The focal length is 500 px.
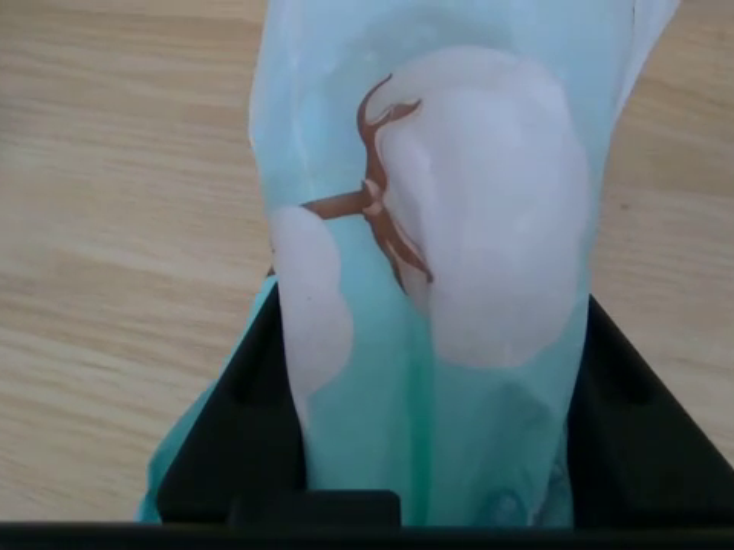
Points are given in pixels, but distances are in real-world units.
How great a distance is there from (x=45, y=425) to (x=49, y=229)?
0.091 metres

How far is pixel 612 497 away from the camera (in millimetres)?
68

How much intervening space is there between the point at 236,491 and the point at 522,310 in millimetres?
46

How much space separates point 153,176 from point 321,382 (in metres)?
0.202

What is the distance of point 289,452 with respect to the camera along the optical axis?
7.3 centimetres

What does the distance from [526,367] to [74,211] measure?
240 mm

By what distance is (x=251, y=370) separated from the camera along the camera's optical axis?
87 millimetres

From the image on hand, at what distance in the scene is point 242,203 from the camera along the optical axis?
22.8 cm

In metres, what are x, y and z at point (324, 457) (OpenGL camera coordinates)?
(-0.006, -0.028, -0.076)

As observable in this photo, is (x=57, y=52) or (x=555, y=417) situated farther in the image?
(x=57, y=52)

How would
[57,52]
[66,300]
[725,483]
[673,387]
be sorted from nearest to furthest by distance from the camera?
[725,483], [673,387], [66,300], [57,52]

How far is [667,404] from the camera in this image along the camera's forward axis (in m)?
0.076

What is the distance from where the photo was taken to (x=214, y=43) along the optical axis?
26.6 centimetres

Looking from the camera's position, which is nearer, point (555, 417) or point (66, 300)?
point (555, 417)

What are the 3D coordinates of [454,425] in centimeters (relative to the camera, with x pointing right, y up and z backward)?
(1.3, -2.2, -7.3)

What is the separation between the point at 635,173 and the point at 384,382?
179 millimetres

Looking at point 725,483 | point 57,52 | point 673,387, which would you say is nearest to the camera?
point 725,483

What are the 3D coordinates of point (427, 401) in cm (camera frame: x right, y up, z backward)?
(0.9, -1.9, -7.4)

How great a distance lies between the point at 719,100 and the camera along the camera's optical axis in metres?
0.210

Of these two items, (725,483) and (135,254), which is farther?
(135,254)

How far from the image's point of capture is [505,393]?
72mm

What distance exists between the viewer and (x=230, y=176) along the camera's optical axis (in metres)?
0.235

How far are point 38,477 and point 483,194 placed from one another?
0.703 ft
